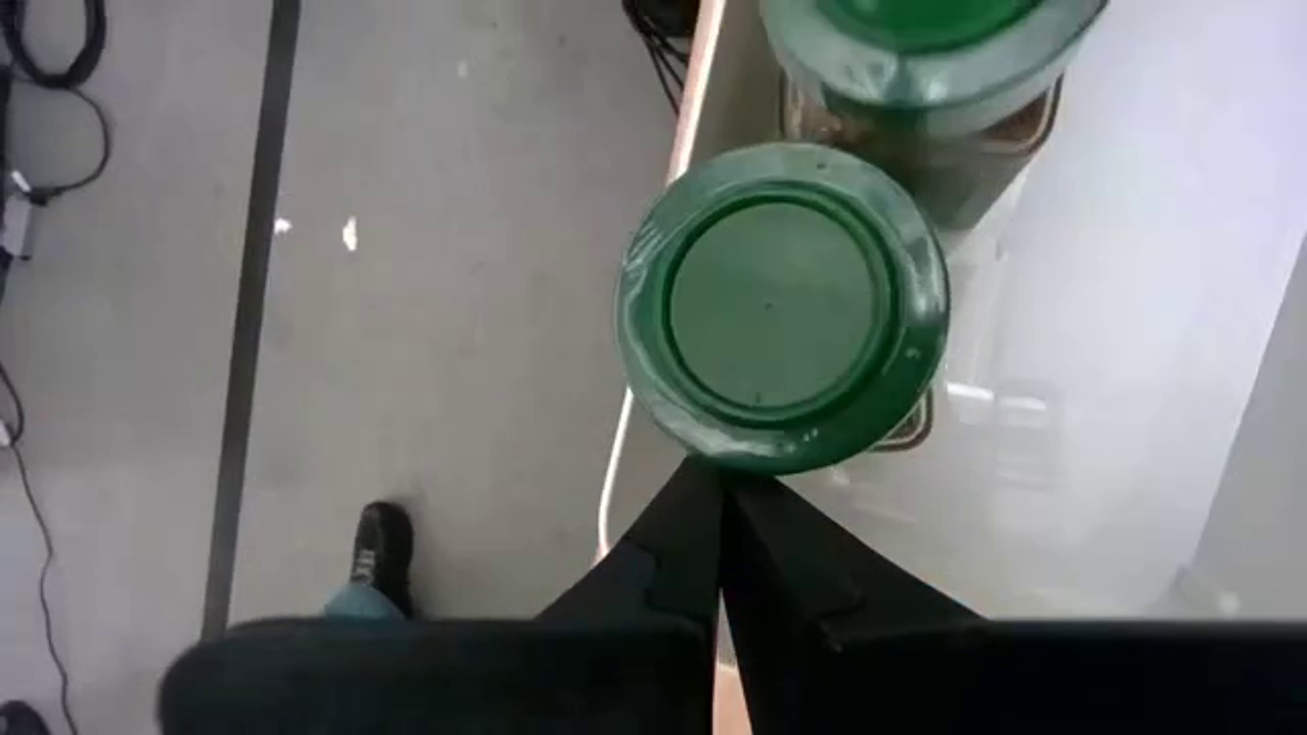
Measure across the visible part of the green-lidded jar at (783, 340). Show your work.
Physical size: about 4.4 cm
Edge pixels: (783, 143), (783, 472)
Size in the image = 472 - 143 = 329 px
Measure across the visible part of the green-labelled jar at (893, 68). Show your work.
Physical size: about 3.3 cm
Edge pixels: (785, 68), (1062, 68)
Size in the image = 1062 - 785 = 277 px
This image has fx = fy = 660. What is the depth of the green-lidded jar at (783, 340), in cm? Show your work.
Distance from the camera = focal length * physical size / size in the image = 660 * 4.4 / 329 = 8.8 cm
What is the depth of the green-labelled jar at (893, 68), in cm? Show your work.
Distance from the camera = focal length * physical size / size in the image = 660 * 3.3 / 277 = 7.9 cm
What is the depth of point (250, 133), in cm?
131.0
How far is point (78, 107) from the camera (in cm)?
144.5
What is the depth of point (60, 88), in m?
1.46
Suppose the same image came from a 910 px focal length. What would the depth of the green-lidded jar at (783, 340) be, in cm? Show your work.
Distance from the camera = focal length * physical size / size in the image = 910 * 4.4 / 329 = 12.2 cm
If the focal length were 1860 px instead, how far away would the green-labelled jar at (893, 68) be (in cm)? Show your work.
Distance from the camera = focal length * physical size / size in the image = 1860 * 3.3 / 277 = 22.2 cm
